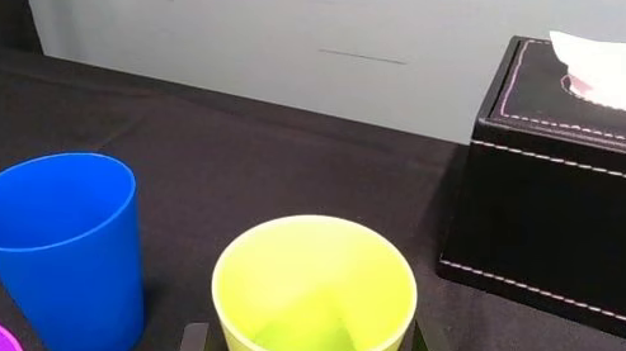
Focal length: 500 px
Okay, and how long is the blue cup at (x=61, y=254)? Give it in cm.
Answer: 9.2
For the log: distance between the black tissue box at (x=580, y=202) and the yellow-green cup at (x=314, y=330)? Give it in cm.
Answer: 12.6
Tell me if the blue cup at (x=61, y=254) would slide into a 4 cm opening without touching the sides. Write 1 for yes and 0 for no.
Answer: 0
Estimate the distance between the camera and the yellow-green cup at (x=314, y=330). Give it in cm.
Answer: 18.9
